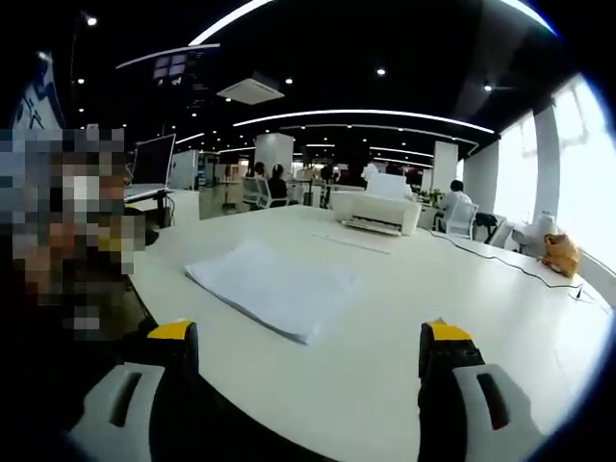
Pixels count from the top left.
From the camera, how far is the printer at x=376, y=212 in inches? -> 35.4 in
Q: distance between the printer at x=376, y=212 and point x=354, y=276 in inches? -> 21.7 in
Which is closer: point x=323, y=297, point x=461, y=343? -> Point x=461, y=343
What's the distance to point x=354, y=276 from the camera position in inches? -> 16.9 in
What is the distance between the camera and point x=409, y=309 in inches? -> 12.2 in
For this image, determine the depth of point x=243, y=194. In inches, please. -> 156.5 in
Need depth of point x=386, y=158 from the camera. In inches, please. -> 208.2 in
How far is point x=323, y=297 to point x=243, y=194 in inches? -> 157.1 in
